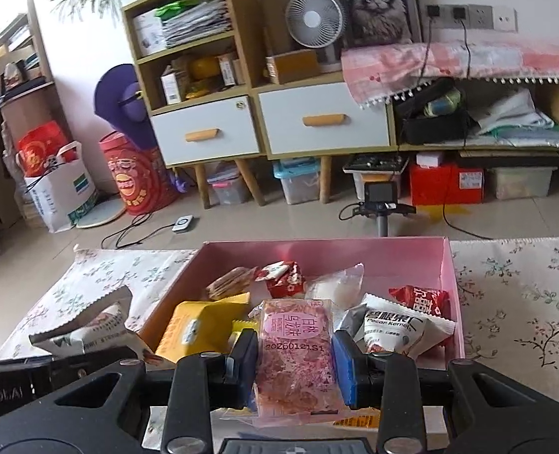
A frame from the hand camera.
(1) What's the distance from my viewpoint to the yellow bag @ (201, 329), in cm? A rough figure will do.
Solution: 28 centimeters
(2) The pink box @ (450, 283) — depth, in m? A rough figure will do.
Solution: 0.28 meters
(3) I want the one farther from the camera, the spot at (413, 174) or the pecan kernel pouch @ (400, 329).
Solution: the spot at (413, 174)
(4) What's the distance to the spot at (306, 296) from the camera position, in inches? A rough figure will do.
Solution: 13 inches
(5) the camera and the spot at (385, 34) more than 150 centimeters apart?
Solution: no
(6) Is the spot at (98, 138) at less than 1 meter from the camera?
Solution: no
